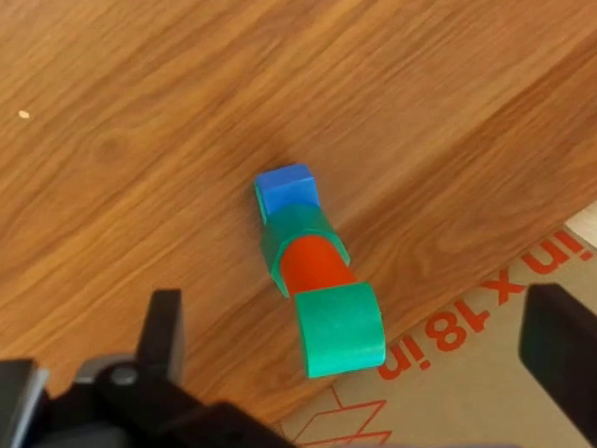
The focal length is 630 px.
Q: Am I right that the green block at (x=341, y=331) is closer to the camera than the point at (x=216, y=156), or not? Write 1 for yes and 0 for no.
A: 1
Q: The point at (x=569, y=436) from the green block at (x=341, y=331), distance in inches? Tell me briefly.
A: Close to 7.4 inches.
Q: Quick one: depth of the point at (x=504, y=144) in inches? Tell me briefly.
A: Depth: 15.5 inches.
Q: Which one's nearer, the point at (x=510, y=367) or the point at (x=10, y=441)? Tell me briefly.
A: The point at (x=10, y=441) is in front.
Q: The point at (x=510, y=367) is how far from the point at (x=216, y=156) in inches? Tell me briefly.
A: My estimate is 8.8 inches.
